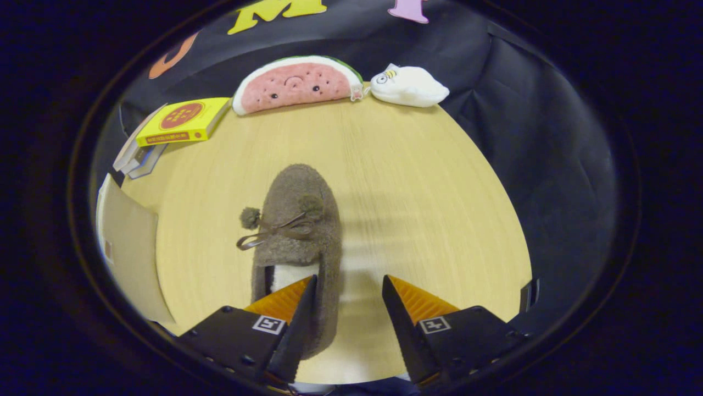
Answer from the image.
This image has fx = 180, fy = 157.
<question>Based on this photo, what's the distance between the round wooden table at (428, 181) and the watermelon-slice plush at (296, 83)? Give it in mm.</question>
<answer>That's roughly 341 mm.</answer>
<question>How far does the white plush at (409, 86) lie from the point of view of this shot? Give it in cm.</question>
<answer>Looks like 29.7 cm.</answer>
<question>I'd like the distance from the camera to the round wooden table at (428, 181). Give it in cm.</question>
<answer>25.6 cm from the camera.</answer>
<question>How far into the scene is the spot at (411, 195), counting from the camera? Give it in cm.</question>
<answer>Depth: 24.1 cm.</answer>
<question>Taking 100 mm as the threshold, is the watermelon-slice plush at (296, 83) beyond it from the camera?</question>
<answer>yes</answer>
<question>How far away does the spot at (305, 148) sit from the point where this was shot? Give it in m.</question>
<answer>About 0.271 m from the camera.</answer>
